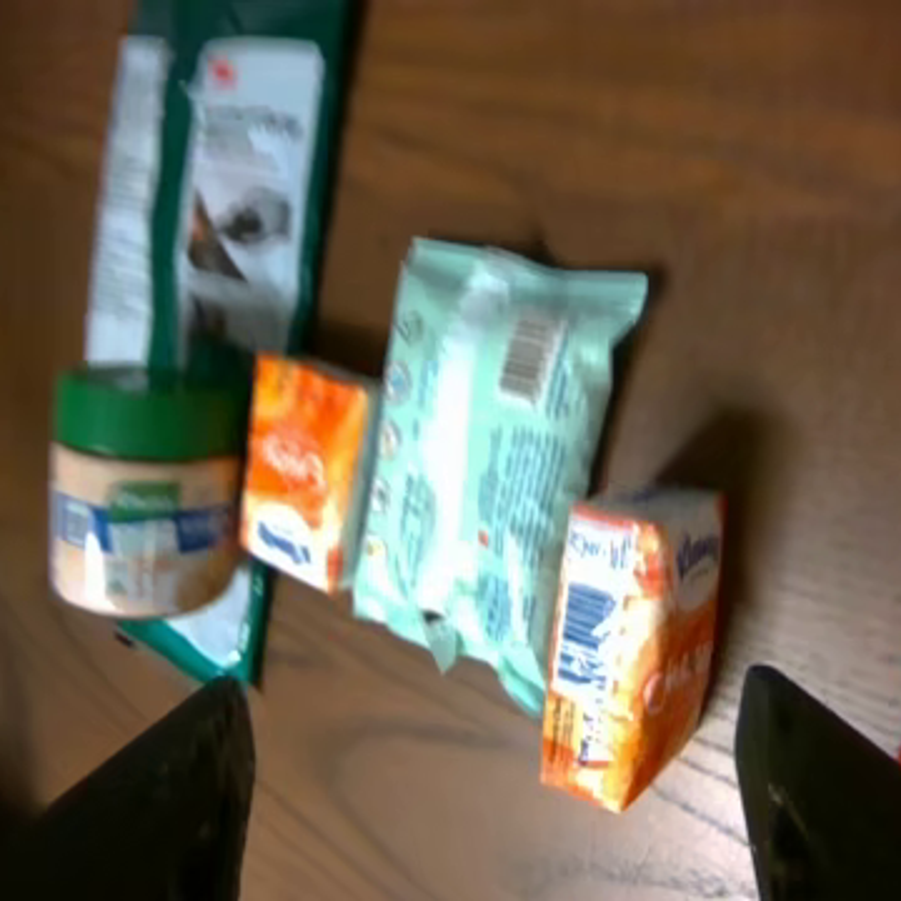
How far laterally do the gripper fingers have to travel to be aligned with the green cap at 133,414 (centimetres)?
11.8 centimetres to the left
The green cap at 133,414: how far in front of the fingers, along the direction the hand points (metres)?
approx. 0.181 metres
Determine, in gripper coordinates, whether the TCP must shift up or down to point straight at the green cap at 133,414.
down
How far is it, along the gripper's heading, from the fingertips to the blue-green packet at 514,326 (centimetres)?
approx. 16.0 centimetres
